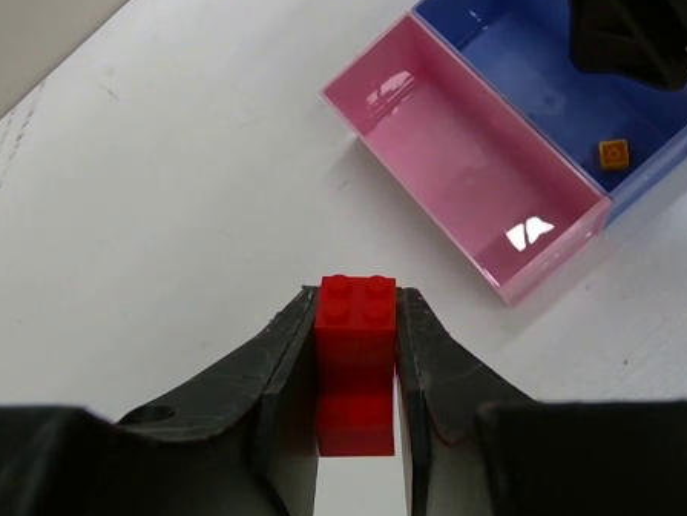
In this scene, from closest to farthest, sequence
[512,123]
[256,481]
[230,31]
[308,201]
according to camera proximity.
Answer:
[256,481] < [512,123] < [308,201] < [230,31]

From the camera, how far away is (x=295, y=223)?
43.2cm

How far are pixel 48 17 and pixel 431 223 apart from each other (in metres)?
0.367

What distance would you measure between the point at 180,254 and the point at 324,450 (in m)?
0.354

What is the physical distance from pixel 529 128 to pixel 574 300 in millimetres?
112

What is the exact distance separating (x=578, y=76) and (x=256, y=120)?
0.770 ft

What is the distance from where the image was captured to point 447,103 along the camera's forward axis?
0.408 meters

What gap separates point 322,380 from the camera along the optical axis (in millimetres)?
125

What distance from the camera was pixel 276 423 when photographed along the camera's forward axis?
0.078 metres

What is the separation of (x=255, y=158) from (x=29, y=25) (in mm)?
229

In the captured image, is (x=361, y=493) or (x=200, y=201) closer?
(x=361, y=493)

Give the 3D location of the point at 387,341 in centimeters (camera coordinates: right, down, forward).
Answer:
(0.9, 1.7, 12.0)

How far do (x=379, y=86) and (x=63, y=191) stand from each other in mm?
287

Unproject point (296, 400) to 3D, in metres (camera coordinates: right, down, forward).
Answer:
(-0.007, 0.022, 0.095)

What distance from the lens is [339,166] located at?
0.429 metres

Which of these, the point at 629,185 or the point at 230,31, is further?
the point at 230,31

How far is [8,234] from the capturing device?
51.9 centimetres

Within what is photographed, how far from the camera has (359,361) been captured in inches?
4.84

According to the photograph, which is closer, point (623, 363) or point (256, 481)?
point (256, 481)

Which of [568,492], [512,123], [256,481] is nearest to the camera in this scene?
[568,492]

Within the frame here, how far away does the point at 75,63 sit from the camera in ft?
1.750

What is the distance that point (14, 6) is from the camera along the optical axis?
48.1cm

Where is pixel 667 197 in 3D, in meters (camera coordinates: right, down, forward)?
(0.198, -0.037, 0.351)
